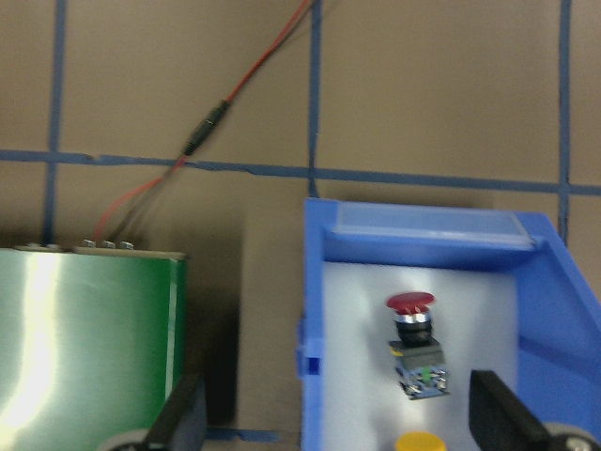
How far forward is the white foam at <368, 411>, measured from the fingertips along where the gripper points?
Approx. 195 mm.
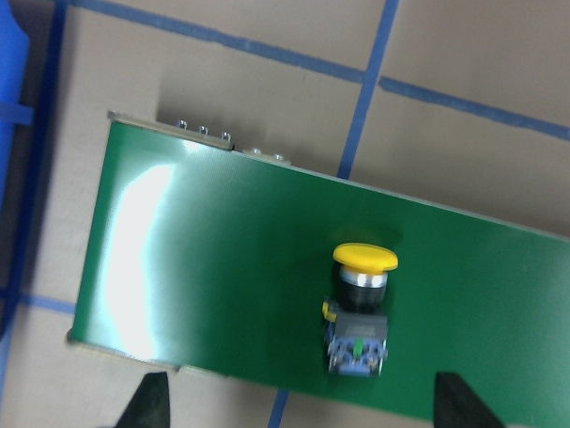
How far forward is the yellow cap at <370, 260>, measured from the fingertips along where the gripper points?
Approx. 121 mm.
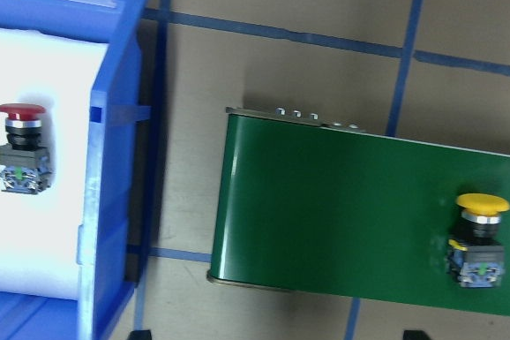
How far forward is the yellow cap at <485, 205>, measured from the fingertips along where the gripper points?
Approx. 198 mm.
